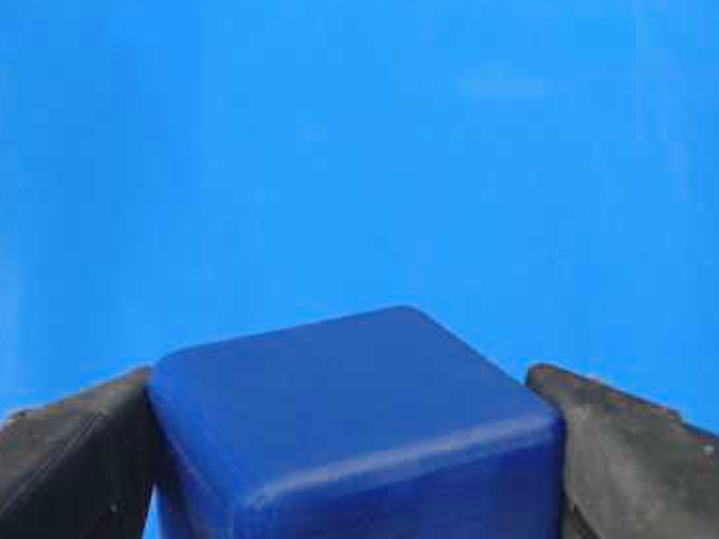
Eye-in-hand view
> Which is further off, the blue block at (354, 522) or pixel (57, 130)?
Pixel (57, 130), I'd say.
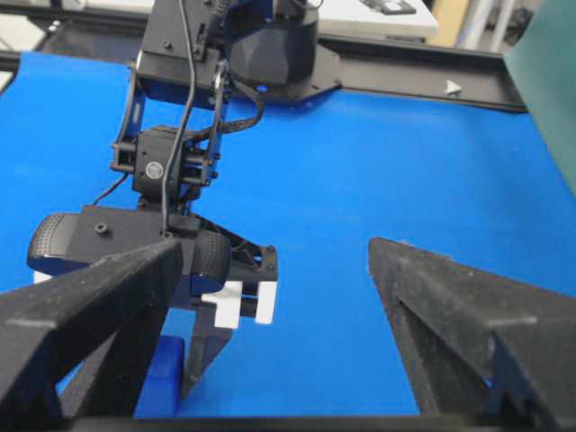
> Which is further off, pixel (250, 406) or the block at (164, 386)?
Pixel (250, 406), I'd say.
